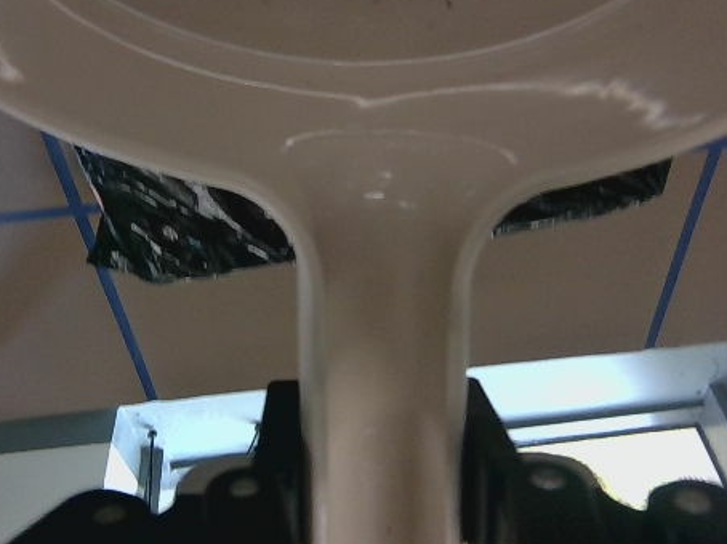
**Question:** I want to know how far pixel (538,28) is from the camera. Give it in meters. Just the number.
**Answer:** 0.175

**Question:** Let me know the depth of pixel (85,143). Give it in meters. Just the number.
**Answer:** 0.129

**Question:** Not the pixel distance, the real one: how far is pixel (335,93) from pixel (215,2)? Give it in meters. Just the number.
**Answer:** 0.037

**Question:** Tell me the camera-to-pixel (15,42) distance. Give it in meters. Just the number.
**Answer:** 0.138

